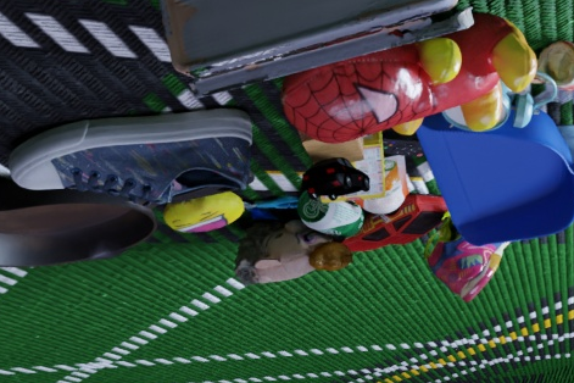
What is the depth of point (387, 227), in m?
1.451
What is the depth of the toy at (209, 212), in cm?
130.0
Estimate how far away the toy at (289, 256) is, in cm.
142.2
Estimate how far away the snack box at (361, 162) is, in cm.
122.2
